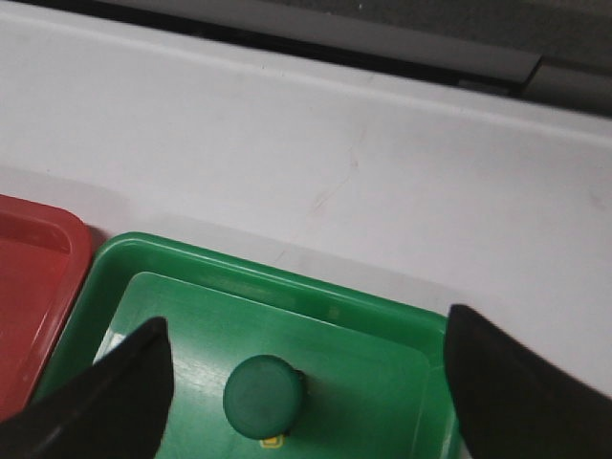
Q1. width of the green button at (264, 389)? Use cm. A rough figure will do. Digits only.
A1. 4

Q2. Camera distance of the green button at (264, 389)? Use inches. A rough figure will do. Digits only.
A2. 9

